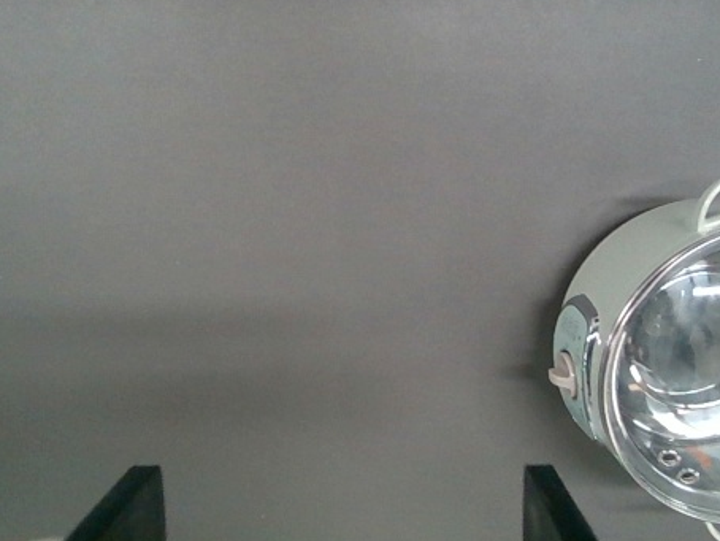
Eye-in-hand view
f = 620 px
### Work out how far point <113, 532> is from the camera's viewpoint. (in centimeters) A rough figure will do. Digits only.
13

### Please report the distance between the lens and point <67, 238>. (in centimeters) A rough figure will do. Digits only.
58

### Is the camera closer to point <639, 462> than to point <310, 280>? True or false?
true

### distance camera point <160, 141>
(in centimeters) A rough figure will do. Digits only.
56

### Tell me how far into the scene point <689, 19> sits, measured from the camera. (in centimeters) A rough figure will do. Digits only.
51

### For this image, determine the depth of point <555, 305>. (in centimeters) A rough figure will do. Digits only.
57

